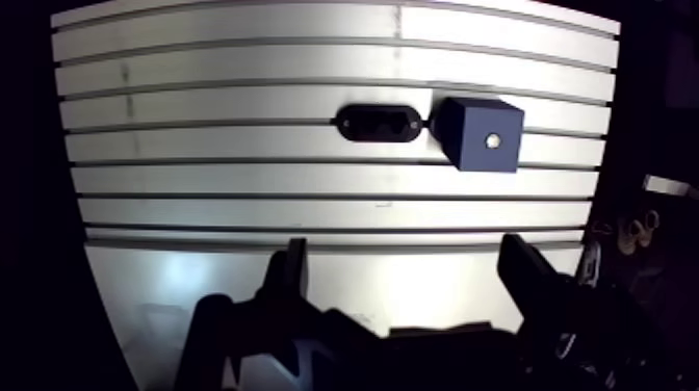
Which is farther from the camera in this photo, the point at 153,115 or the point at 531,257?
the point at 153,115

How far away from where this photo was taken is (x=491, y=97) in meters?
0.469

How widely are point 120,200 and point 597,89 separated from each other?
0.703 m

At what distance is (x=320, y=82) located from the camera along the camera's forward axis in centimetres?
46.7

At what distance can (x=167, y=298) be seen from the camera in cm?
57.3

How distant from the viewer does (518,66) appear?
451mm

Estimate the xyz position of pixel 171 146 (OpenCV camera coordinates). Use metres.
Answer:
(-0.214, -0.070, 0.490)

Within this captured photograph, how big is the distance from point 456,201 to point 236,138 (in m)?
0.302

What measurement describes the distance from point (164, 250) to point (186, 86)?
23.5 cm

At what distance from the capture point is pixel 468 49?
449 millimetres

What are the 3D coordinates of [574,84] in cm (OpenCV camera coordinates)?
(32.8, -15.7, 45.8)

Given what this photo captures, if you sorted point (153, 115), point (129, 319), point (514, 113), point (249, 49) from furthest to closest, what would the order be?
point (129, 319) > point (153, 115) > point (249, 49) > point (514, 113)

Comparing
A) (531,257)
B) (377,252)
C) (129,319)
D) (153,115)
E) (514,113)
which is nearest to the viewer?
(531,257)

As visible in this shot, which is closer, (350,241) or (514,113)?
(514,113)

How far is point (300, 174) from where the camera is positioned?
50.9 centimetres

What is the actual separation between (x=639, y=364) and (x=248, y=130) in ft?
1.531

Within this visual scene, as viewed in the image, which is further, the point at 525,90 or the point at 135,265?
the point at 135,265

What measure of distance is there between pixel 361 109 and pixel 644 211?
1.881m

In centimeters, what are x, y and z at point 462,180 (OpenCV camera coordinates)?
(17.1, -2.6, 51.5)

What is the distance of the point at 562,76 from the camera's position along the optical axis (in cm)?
45.4

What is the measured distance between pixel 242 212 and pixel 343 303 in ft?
0.651

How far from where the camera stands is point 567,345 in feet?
2.000

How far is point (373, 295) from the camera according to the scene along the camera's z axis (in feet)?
1.879
